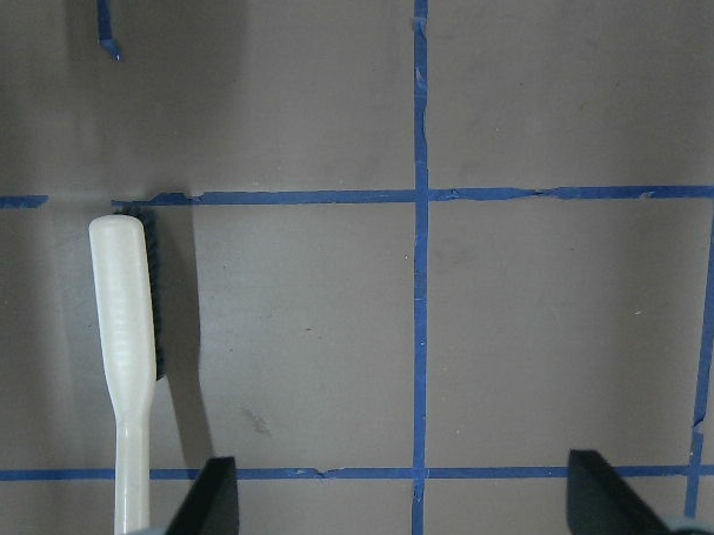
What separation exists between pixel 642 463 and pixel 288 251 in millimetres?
355

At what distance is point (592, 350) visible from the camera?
45.6cm

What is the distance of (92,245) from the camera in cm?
40.4

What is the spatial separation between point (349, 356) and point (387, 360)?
1.25 inches

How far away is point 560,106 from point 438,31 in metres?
0.111

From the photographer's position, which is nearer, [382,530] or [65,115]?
[65,115]

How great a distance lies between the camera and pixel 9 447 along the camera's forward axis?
0.478 m

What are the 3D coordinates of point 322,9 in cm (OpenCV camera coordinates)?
(-2.6, -19.7, 41.8)

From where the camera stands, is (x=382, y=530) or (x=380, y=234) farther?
(x=382, y=530)

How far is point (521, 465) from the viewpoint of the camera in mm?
473

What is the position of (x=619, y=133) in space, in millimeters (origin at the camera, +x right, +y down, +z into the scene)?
(206, -105, 428)

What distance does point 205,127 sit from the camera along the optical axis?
17.05 inches

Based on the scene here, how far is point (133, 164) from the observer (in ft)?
1.439

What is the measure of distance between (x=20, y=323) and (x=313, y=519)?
0.303m

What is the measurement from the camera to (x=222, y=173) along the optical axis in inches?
17.26

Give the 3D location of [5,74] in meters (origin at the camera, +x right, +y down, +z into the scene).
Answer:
(-0.277, -0.152, 0.429)

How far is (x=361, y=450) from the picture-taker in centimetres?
47.3

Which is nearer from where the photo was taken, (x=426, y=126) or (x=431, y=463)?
(x=426, y=126)

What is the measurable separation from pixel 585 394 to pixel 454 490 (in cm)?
14.0

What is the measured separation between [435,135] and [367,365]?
19.6 centimetres

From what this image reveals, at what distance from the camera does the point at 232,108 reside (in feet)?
1.412
